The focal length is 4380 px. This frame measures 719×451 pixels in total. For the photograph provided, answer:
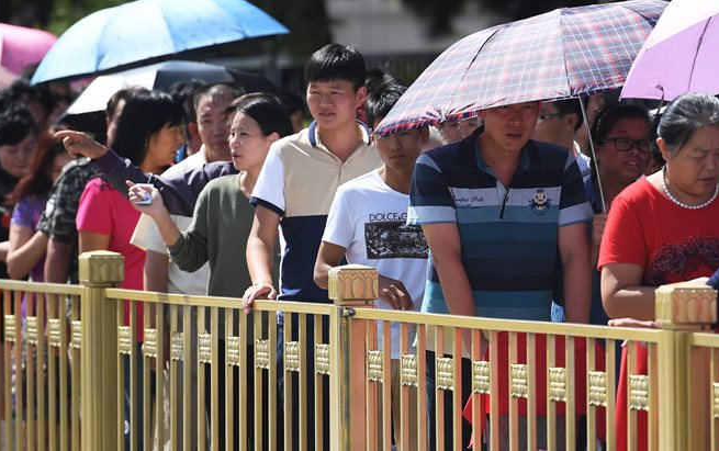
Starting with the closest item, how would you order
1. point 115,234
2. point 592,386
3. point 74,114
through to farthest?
1. point 592,386
2. point 115,234
3. point 74,114

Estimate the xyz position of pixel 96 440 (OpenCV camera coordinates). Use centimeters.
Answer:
(-106, 87, 1768)

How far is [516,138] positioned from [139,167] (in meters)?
4.64

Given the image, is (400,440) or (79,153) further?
(79,153)

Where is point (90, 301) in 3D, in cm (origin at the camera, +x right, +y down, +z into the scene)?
(-108, 31, 1765)

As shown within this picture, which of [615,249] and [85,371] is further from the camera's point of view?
[85,371]

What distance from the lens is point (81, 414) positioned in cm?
1783

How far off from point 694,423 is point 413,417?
2601mm

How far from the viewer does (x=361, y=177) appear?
16.3m

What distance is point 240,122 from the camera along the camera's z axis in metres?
17.5

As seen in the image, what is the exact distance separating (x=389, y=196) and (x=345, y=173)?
91 centimetres

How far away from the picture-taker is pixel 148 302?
1719 cm

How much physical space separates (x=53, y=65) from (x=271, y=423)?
7869 mm

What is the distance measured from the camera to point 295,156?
16.8m

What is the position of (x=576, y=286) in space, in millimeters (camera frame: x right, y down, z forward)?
(752, 213, 15143)

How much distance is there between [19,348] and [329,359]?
375 centimetres

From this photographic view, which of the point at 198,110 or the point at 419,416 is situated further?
the point at 198,110

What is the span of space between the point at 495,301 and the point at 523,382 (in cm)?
167

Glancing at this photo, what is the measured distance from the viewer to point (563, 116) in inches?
710

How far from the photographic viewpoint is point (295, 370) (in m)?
15.6

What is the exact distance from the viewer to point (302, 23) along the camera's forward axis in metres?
39.2

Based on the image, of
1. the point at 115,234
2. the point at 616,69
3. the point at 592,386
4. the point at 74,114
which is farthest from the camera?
the point at 74,114

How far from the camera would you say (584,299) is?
1512cm
